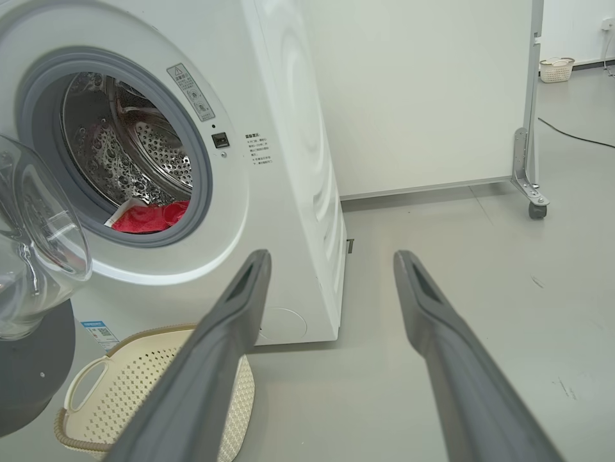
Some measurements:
Input: Please estimate how far point x=429, y=436 lies from point x=385, y=407.
(A) 361 millimetres
(B) 37 millimetres
(C) 79 millimetres
(D) 169 millimetres
Output: C
Input: How much distance separates the camera from point x=281, y=187?
(A) 461 millimetres
(B) 1005 millimetres
Output: A
Input: how far is it point x=129, y=265 to point x=300, y=405
(A) 796 millimetres
(B) 407 millimetres
Output: B
Input: What's the as-the-crow-flies distance from point x=608, y=42 to point x=184, y=285?
(A) 3065 millimetres
(B) 20073 millimetres
(C) 10729 millimetres
(D) 5734 millimetres
Output: A
Input: Tell which is farther away: point x=184, y=285 or point x=429, y=436.
(A) point x=184, y=285
(B) point x=429, y=436
Output: A
Input: Does the camera see point x=608, y=42 from a shorter distance than point x=385, y=407?
(A) Yes
(B) No
Output: B
Input: Need depth of point x=300, y=405 from the camera.
(A) 554 millimetres
(B) 281 millimetres
Output: A
